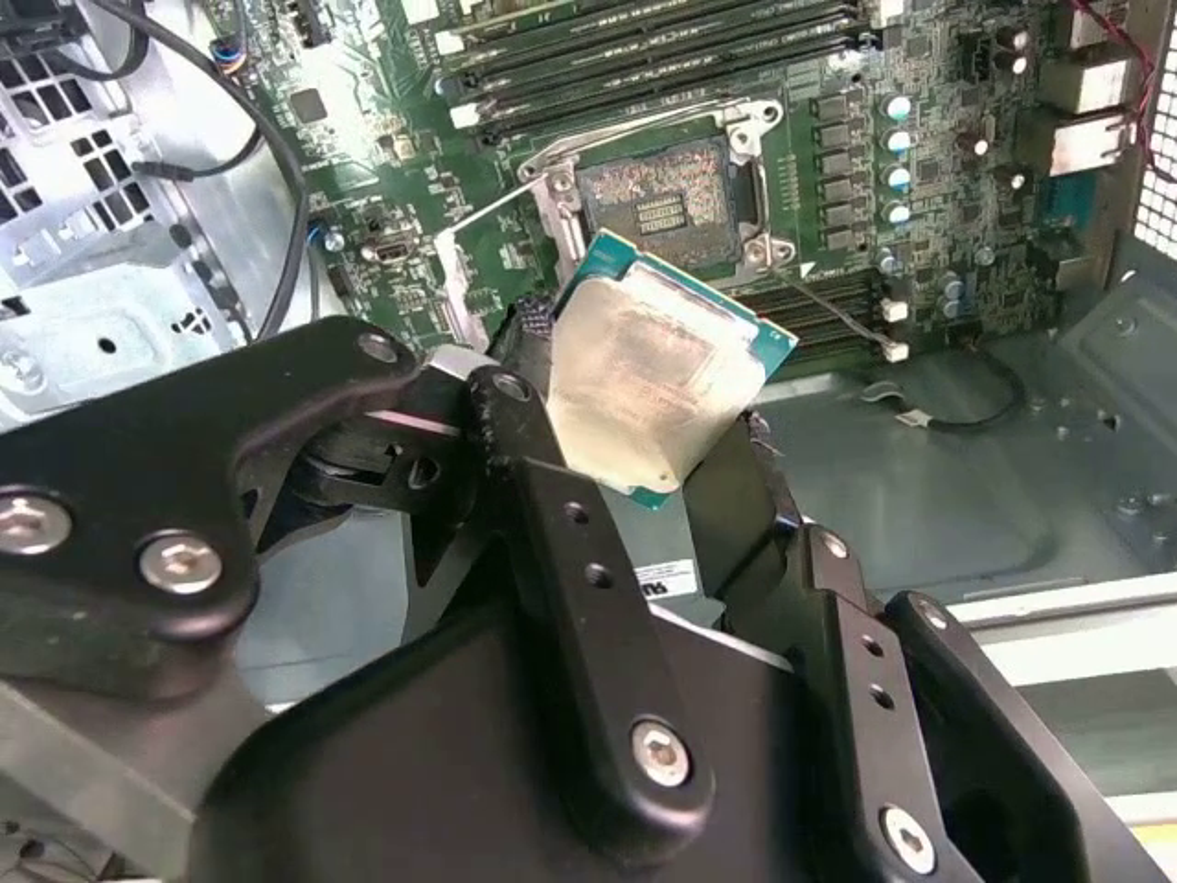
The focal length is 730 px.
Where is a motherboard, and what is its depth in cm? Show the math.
Pixel: (879, 155)
Edge pixels: (311, 186), (1095, 186)
Apparent span = 1095 − 311 = 784 px
True span ≈ 30.3 cm
Depth = focal length × true span ÷ apparent span = 730 × 30.3 ÷ 784 = 28.2 cm
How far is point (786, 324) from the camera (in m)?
0.32
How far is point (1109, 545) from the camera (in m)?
0.23
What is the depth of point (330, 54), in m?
0.26
